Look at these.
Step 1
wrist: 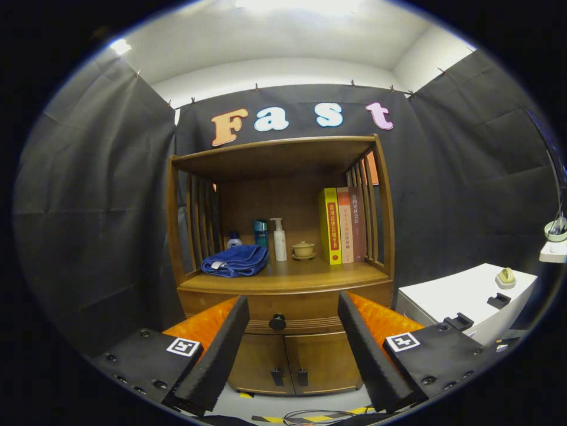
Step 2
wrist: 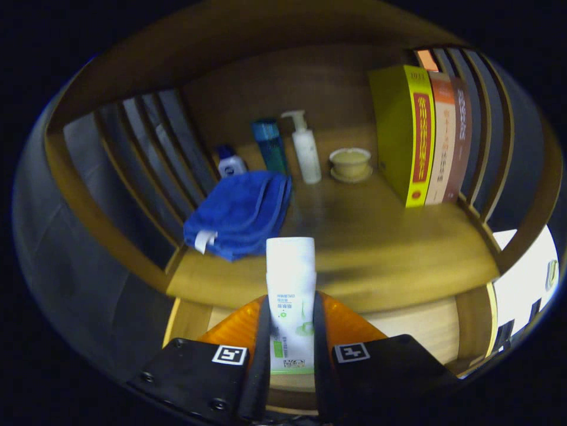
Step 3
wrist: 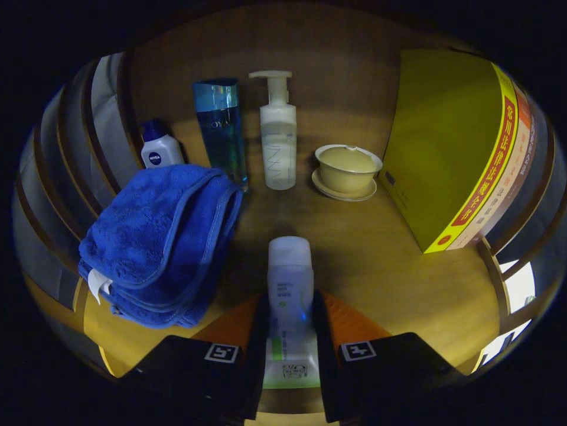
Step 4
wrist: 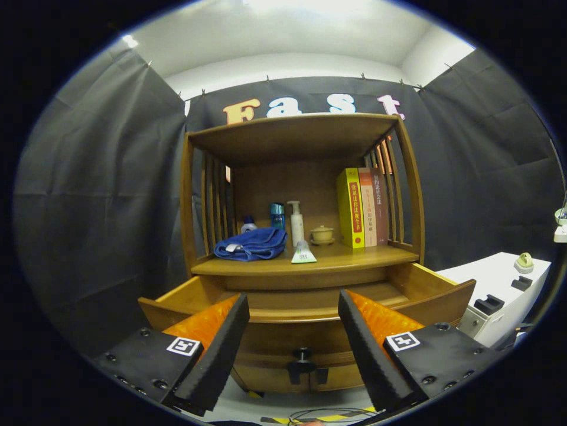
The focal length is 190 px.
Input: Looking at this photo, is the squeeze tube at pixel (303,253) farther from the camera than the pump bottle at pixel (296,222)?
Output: no
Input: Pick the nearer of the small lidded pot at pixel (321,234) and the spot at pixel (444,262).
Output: the small lidded pot at pixel (321,234)
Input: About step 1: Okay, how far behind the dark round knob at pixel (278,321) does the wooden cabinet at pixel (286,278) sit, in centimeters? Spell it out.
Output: thirteen centimetres
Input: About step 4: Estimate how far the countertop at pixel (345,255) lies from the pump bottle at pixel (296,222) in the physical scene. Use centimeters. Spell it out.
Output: twenty-five centimetres
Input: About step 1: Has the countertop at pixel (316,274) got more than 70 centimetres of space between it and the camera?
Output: no
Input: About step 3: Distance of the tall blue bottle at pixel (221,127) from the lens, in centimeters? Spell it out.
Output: nineteen centimetres
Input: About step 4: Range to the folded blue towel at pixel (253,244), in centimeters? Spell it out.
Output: fifty-one centimetres
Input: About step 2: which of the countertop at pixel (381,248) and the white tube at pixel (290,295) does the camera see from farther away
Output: the countertop
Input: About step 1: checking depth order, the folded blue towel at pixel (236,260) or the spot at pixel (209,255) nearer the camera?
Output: the folded blue towel at pixel (236,260)
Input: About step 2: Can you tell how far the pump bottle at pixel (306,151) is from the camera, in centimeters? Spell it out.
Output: thirty-seven centimetres
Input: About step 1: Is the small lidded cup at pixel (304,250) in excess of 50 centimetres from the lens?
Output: yes
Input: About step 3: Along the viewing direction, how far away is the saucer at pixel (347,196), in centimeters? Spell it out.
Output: twenty-three centimetres
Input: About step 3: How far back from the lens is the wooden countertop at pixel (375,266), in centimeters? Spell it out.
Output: seventeen centimetres
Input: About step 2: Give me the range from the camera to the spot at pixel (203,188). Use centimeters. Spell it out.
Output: forty centimetres
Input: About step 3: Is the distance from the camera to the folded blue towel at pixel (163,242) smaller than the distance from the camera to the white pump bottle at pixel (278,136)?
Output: yes
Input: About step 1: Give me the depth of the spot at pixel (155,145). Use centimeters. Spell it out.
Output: one hundred four centimetres
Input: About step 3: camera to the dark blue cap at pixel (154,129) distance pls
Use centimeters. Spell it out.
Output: twenty centimetres
